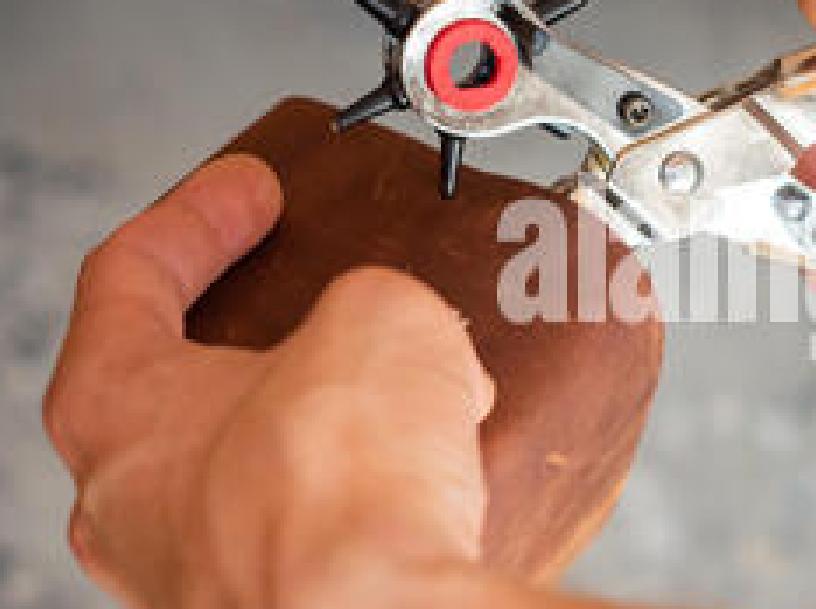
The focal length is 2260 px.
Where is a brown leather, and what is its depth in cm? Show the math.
Location: (460, 260)
Endpoints: (278, 106), (593, 533)
Size in the image = √((593 - 278)² + (533 - 106)²) = 531 px
Actual size ≈ 10.9 cm
Distance = focal length × actual size / size in the image = 2260 × 10.9 / 531 = 46.4 cm
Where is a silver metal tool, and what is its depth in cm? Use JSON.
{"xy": [723, 127], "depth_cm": 50.5}
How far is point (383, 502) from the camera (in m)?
0.381
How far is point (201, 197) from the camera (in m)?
0.457
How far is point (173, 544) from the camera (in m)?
0.396
